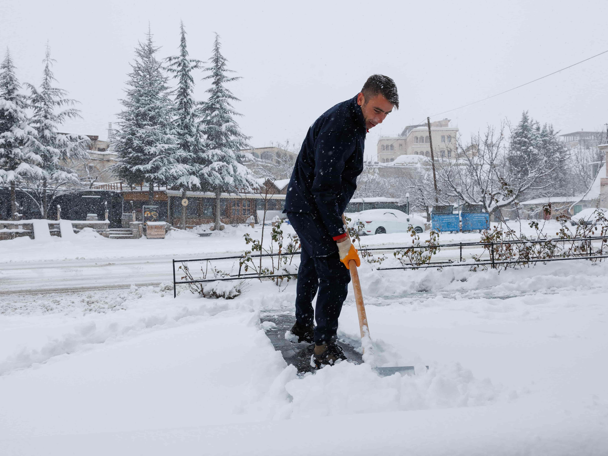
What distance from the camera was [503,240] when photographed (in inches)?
260

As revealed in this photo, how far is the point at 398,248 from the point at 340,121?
3.81 m

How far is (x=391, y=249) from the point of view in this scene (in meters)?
6.67

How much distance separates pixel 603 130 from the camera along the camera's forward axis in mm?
47860

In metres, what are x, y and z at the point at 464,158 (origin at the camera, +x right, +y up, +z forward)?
(9.59, 4.16, 23.44)

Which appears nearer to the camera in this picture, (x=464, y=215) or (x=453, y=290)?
(x=453, y=290)

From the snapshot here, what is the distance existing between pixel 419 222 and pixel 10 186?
21766 mm

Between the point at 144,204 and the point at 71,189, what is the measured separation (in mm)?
4298

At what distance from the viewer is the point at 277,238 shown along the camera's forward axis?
5747 mm

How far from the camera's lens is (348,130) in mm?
2407

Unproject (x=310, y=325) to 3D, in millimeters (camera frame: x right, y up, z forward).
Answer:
(48, -731, 2877)

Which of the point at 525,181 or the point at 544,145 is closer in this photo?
the point at 525,181

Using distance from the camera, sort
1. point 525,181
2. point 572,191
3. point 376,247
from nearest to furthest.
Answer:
point 376,247
point 525,181
point 572,191

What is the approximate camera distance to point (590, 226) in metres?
7.03

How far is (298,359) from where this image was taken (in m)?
2.45

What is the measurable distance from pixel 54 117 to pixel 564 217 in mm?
23631

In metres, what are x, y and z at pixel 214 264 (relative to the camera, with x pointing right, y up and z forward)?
(-2.24, -0.91, 9.51)

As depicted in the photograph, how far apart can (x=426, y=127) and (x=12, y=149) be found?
75184 mm

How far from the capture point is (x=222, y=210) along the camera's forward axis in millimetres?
27556

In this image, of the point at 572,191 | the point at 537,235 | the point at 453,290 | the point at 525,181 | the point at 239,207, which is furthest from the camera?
the point at 572,191

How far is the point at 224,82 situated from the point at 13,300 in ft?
60.5

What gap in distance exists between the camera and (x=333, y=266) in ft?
8.19

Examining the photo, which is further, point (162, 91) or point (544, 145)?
point (544, 145)
